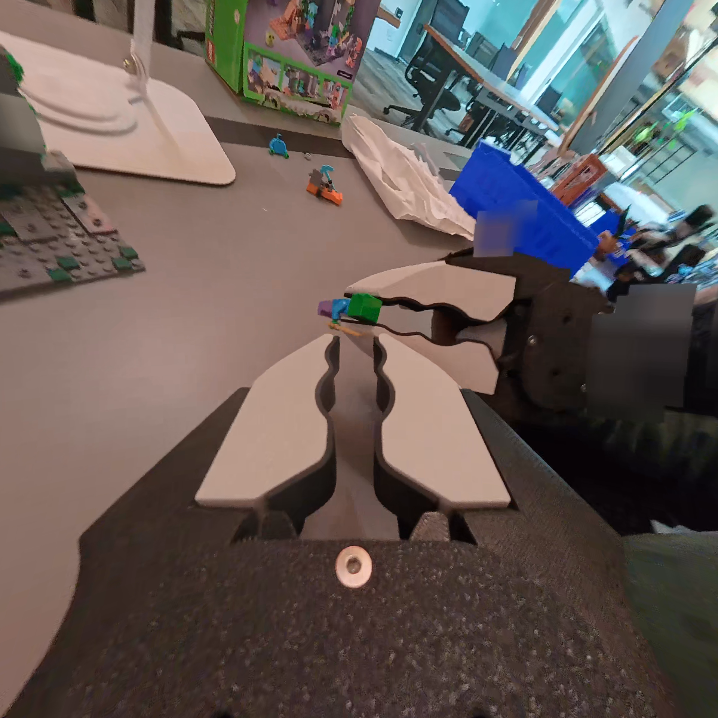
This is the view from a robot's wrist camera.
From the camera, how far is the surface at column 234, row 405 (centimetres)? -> Approximately 8.6 centimeters
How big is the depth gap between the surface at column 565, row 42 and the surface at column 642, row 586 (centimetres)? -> Approximately 439.9 centimeters
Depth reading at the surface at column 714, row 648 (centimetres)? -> Approximately 15.9 centimeters
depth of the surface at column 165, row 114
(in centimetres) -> Approximately 30.2 centimeters
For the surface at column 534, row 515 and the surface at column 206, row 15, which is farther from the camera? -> The surface at column 206, row 15
